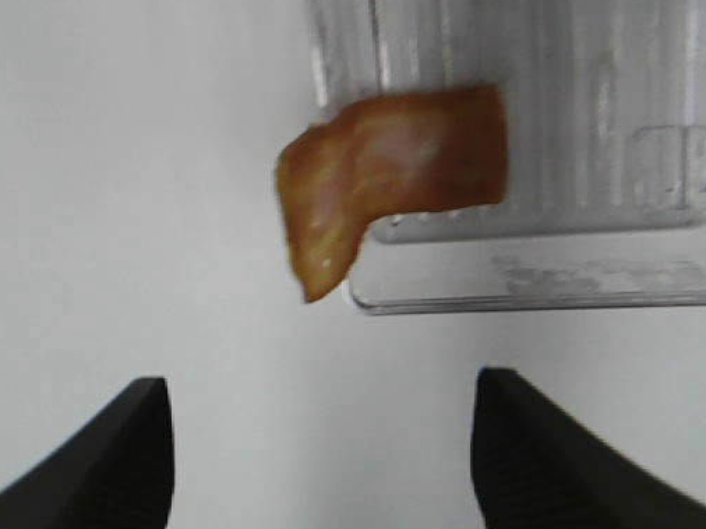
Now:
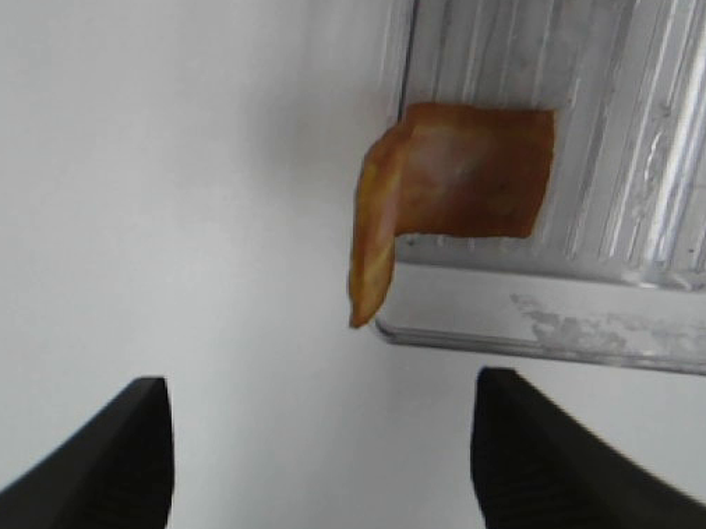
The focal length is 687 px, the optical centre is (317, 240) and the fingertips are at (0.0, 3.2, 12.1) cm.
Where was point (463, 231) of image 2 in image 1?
[439, 206]
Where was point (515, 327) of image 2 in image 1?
[491, 285]
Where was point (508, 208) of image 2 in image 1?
[475, 179]
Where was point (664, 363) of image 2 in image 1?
[636, 299]
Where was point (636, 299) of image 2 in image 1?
[622, 245]
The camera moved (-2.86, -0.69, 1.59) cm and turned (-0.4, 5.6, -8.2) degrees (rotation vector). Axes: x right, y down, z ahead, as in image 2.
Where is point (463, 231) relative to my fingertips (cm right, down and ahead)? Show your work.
Same point in image 1: (439, 206)
Lens distortion: small
With the camera's turn undone = (439, 206) rotated by (0.4, -5.6, 8.2) degrees = (375, 214)
Shift in x = 375 − 463 = -88 px
Pixels from centre = 375 − 317 = 58 px
Depth = (focal length × move right − pixels from centre × move ahead) ÷ shift = (687 × (-2.86) − 58 × 1.59) ÷ (-88) = (-1964.82 − 92.22) ÷ (-88) = -2057.04 ÷ (-88) = 23.4 cm
Right of the camera = (x − centre x) × depth ÷ focal length = (463 − 317) × 23.4 ÷ 687 = 5.0 cm
Down from the camera = (y − centre y) × depth ÷ focal length = (231 − 240) × 23.4 ÷ 687 = -0.3 cm
From the fingertips = (right, down, depth) − fingertips = (5.0, -0.3, 23.4) − (0.0, 3.2, 12.1) = (5.0, -3.5, 11.3) cm
Between the fingers? no
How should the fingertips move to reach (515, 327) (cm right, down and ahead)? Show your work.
Same point in image 1: (491, 285)
Lens distortion: small
With the camera's turn undone = (491, 285) rotated by (0.4, -5.6, 8.2) degrees = (414, 299)
Shift in x = 414 − 515 = -101 px
Pixels from centre = 414 − 317 = 97 px
Depth = (focal length × move right − pixels from centre × move ahead) ÷ shift = (687 × (-2.86) − 97 × 1.59) ÷ (-101) = (-1964.82 − 154.23) ÷ (-101) = -2119.05 ÷ (-101) = 21.0 cm
Right of the camera = (x − centre x) × depth ÷ focal length = (515 − 317) × 21.0 ÷ 687 = 6.1 cm
Down from the camera = (y − centre y) × depth ÷ focal length = (327 − 240) × 21.0 ÷ 687 = 2.7 cm
From the fingertips = (right, down, depth) − fingertips = (6.1, 2.7, 21.0) − (0.0, 3.2, 12.1) = (6.1, -0.5, 8.9) cm
Between the fingers? no
